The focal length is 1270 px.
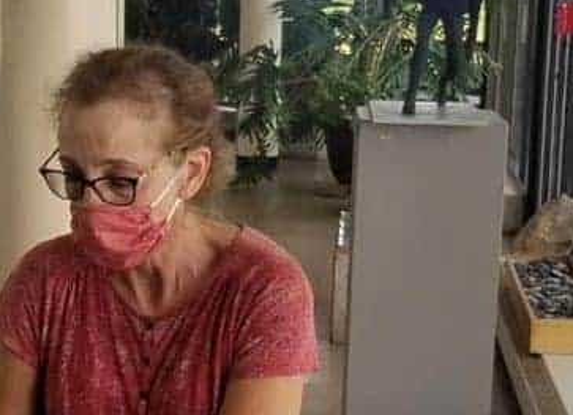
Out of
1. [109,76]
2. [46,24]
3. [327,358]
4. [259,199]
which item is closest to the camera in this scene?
[109,76]

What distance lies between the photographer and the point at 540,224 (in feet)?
18.3

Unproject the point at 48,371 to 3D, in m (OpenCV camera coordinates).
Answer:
(-0.33, 0.23, 1.75)

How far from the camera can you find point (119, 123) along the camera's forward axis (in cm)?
165

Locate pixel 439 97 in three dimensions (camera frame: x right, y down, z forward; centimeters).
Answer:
(49, -35, 408)

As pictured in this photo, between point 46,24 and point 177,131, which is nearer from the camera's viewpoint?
point 177,131

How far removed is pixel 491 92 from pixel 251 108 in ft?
5.87

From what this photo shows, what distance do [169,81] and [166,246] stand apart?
0.74ft

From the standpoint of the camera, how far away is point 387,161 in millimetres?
3741

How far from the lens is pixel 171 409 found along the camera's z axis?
5.58 feet

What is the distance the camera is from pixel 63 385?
5.65 ft

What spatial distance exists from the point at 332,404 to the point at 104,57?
2998 mm

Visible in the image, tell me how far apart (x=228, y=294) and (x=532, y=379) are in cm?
275

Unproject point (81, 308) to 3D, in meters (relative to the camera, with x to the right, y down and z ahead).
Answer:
(-0.28, 0.14, 1.74)

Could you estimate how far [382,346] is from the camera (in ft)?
12.7

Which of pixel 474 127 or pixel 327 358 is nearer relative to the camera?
pixel 474 127

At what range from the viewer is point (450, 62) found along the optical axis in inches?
158

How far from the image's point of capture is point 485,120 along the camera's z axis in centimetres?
380

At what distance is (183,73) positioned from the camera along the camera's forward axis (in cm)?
173

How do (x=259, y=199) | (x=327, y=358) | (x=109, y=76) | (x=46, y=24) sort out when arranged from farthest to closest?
(x=259, y=199) → (x=327, y=358) → (x=46, y=24) → (x=109, y=76)

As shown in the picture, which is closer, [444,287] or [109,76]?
[109,76]

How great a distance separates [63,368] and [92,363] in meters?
0.04

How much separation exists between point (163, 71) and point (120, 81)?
7cm
